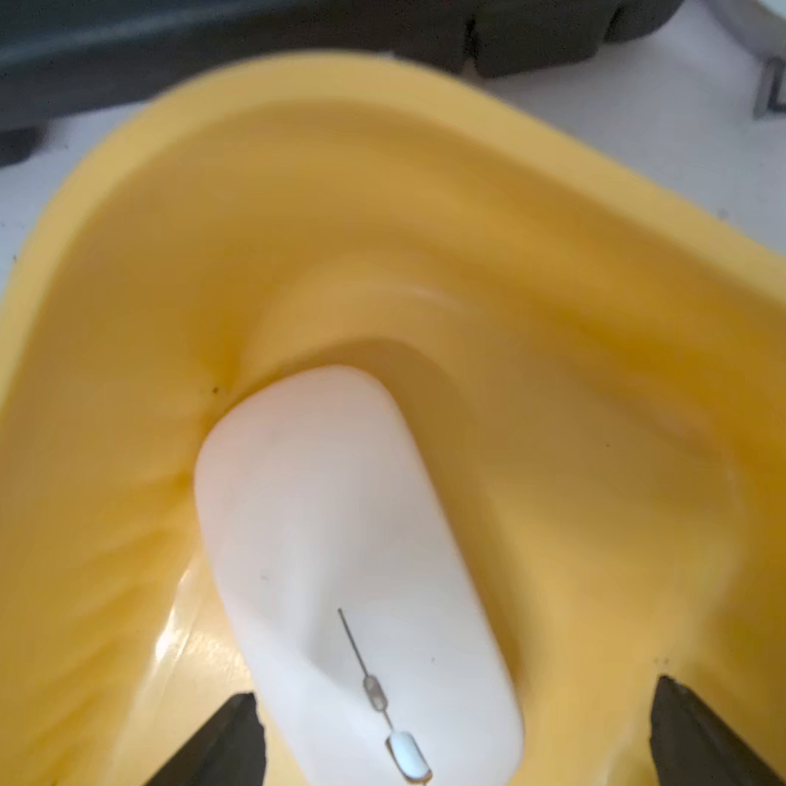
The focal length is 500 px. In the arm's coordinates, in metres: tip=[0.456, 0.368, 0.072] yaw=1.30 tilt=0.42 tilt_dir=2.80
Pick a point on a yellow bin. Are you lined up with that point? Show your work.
Yellow bin: at (739, 497)
Where the gripper would land: (453, 665)
Error right in the image ≈ 0.072 m
Error up in the image ≈ 0.035 m
Image right, in the arm's axes = (cos(yaw), sin(yaw)) = (cos(1.30), sin(1.30)) = (0.267, 0.964)
Image up, in the arm's axes = (-sin(yaw), cos(yaw)) = (-0.964, 0.267)
Move = error right × image right + error up × image up = 0.072 × (0.267, 0.964) + 0.035 × (-0.964, 0.267) = (-0.015, 0.079) m
Goal = tip + move = (0.456, 0.368) + (-0.015, 0.079) = (0.441, 0.447) m
Distance to move = √((-0.015)² + 0.079²) = 0.080 m
Lined up (within 0.02 m)? 0.080 ≥ 0.02, so no
